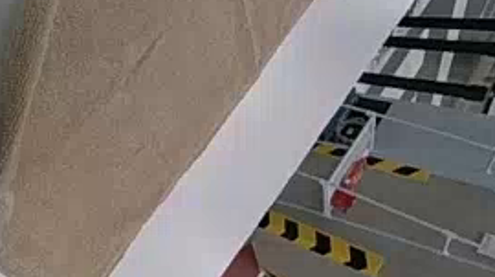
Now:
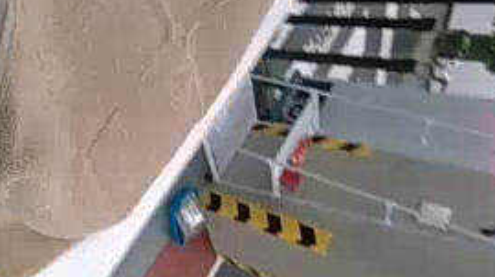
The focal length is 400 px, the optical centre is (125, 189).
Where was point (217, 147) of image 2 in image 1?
hidden
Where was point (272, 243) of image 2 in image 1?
[319, 262]
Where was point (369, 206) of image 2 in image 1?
[426, 234]
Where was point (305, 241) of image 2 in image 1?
[355, 263]
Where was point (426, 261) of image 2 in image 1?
out of view
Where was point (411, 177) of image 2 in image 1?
[473, 206]
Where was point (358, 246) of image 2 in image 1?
[412, 274]
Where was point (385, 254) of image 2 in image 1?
out of view
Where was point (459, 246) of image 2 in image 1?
out of view
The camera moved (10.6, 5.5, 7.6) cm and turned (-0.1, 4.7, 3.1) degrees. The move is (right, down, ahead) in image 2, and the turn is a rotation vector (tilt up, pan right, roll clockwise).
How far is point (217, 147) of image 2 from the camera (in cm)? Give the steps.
Match in image 1: hidden, so can't triangulate
Depth ≈ 237.8 cm
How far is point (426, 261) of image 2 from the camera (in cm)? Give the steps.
Match in image 1: out of view, so can't triangulate
Depth ≈ 183.0 cm
